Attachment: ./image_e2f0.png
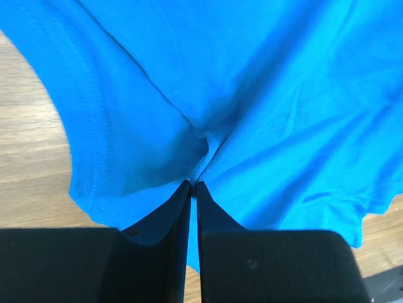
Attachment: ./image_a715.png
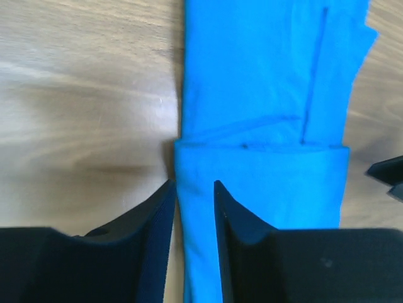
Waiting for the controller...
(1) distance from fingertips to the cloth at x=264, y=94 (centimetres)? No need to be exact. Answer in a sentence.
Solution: The distance from the fingertips to the cloth at x=264, y=94 is 11 centimetres.
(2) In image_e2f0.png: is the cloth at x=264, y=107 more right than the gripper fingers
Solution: Yes.
